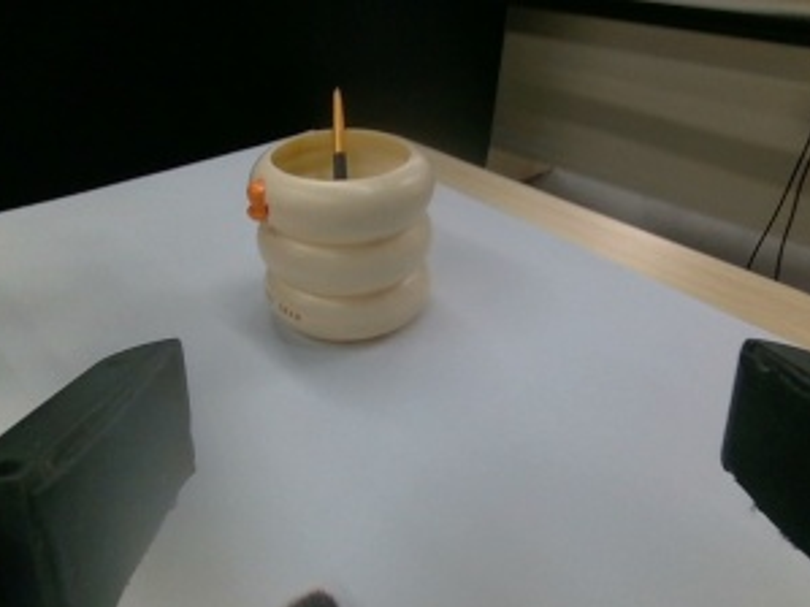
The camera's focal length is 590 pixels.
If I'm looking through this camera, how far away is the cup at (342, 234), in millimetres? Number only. 299
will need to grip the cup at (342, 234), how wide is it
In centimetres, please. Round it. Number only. 10
